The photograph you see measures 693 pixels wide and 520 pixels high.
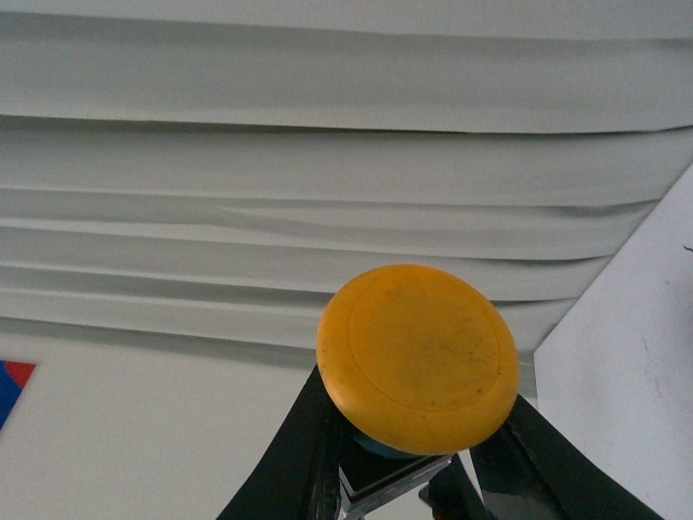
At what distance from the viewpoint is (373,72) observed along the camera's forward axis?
364mm

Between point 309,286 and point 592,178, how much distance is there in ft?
1.354

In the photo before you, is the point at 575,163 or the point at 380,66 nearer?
the point at 380,66

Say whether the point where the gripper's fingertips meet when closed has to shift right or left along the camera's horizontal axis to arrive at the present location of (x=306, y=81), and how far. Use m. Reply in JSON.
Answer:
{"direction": "left", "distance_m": 0.043}

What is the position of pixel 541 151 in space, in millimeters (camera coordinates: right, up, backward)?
(194, 114, -427)

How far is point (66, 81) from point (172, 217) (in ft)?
0.667

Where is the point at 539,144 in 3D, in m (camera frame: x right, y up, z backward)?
(0.189, 0.118, -0.420)

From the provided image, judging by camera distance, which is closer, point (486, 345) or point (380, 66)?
point (486, 345)

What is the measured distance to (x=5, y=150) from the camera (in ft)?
1.526

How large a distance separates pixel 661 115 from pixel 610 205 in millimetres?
132

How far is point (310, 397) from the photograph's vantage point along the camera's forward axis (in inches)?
3.12

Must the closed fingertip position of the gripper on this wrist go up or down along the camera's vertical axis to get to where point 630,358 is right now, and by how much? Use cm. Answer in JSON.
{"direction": "down", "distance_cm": 9.5}

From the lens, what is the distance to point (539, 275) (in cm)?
63.6

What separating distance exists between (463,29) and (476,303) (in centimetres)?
30.5

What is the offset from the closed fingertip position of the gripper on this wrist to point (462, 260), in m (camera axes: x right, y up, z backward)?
(0.154, 0.029, -0.503)

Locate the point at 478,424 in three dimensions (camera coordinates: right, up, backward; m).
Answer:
(0.021, -0.025, -0.068)

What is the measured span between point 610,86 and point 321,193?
0.940 ft

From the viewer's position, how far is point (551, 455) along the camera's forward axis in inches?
2.62

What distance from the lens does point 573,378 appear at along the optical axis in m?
0.694

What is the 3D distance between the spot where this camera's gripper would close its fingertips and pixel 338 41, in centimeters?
31.8

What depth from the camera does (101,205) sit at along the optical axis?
544mm

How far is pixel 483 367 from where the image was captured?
72 mm

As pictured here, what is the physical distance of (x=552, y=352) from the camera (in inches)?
30.95

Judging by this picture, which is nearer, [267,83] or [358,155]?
[267,83]

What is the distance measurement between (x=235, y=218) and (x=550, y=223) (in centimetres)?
39.3

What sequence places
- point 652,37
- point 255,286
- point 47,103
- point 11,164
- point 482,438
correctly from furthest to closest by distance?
1. point 255,286
2. point 11,164
3. point 47,103
4. point 652,37
5. point 482,438

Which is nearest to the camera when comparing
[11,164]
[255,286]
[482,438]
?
[482,438]
